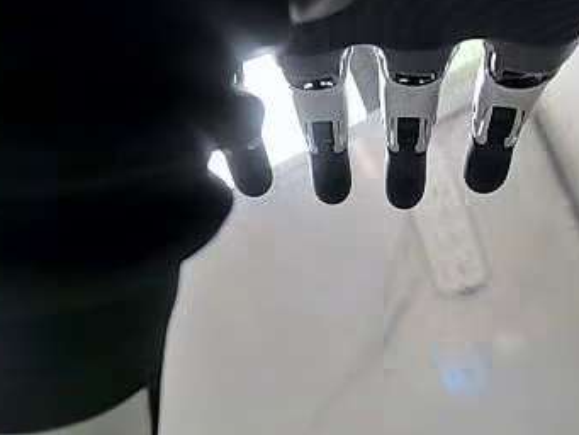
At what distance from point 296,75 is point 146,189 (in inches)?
3.20

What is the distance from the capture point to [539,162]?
0.729m

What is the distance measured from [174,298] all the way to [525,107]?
0.118 m

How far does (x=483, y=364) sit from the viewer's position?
0.746 metres

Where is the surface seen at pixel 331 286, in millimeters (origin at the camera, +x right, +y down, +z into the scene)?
(69, 112, 854)

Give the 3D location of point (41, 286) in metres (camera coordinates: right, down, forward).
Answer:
(-0.026, 0.007, 0.060)

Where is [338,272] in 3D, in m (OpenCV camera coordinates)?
(0.080, 0.090, 0.849)

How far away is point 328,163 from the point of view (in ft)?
0.585

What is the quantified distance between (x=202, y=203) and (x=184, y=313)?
95.4cm

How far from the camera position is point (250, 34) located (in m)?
0.070

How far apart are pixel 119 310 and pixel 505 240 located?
2.476 feet

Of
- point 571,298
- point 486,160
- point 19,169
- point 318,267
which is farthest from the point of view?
point 318,267

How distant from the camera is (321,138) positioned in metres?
0.168

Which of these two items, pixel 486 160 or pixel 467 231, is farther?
pixel 467 231

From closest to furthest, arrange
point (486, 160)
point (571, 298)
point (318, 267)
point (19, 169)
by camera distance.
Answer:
point (19, 169) < point (486, 160) < point (571, 298) < point (318, 267)

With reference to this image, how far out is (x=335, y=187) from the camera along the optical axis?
0.188 metres

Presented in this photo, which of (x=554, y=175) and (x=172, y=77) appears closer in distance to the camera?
(x=172, y=77)

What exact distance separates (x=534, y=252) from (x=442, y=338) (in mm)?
186

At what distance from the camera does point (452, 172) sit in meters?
0.772

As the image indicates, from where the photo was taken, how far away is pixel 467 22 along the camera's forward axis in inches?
3.54

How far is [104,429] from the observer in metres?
0.071

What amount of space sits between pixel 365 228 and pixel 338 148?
669 millimetres

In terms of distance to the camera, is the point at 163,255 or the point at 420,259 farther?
the point at 420,259
